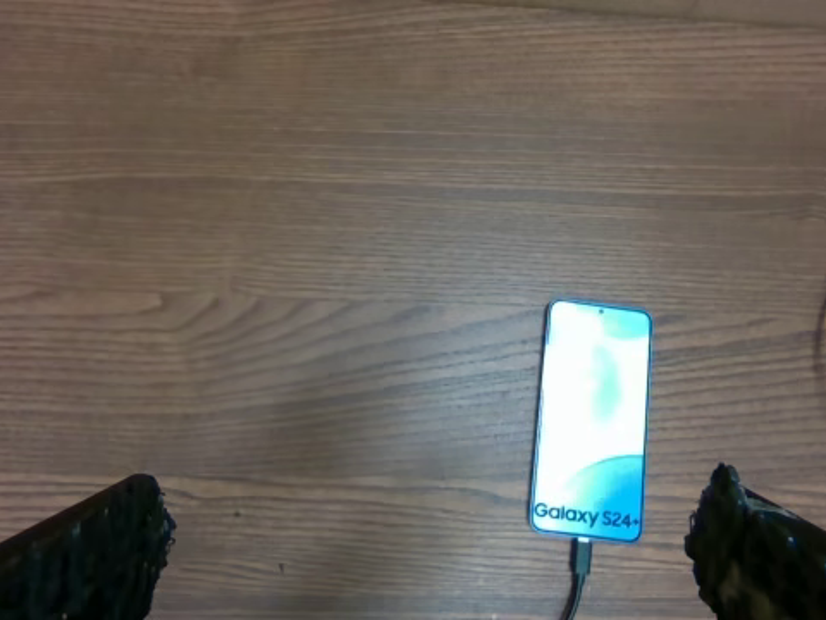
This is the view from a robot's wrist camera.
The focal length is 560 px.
The forward offset of the phone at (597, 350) from the gripper's fingertips along the gripper's axis is 10.6 inches.
